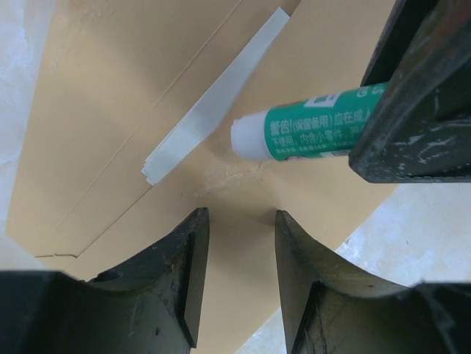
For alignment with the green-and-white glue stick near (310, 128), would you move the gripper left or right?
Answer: right
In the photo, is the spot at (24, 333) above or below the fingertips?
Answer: below
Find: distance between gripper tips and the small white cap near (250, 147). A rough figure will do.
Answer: around 0.05 m
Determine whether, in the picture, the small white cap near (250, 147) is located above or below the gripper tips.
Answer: above
